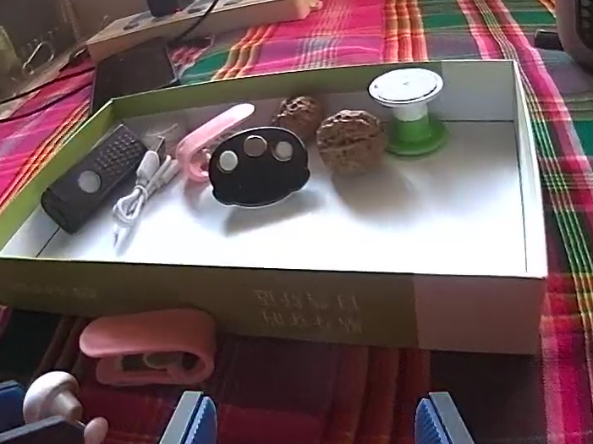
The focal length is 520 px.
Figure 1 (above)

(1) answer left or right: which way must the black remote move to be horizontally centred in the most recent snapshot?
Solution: right
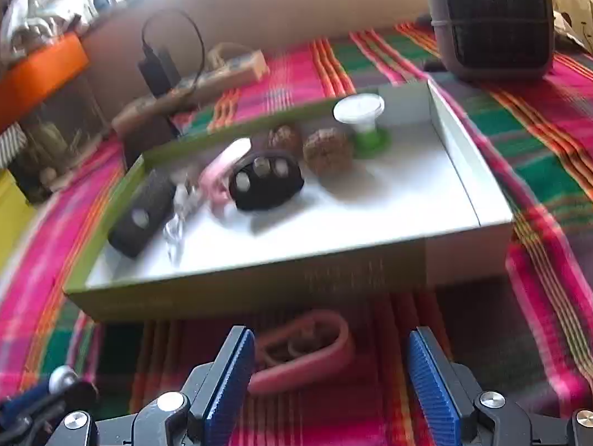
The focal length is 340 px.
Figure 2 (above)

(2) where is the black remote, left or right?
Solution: left
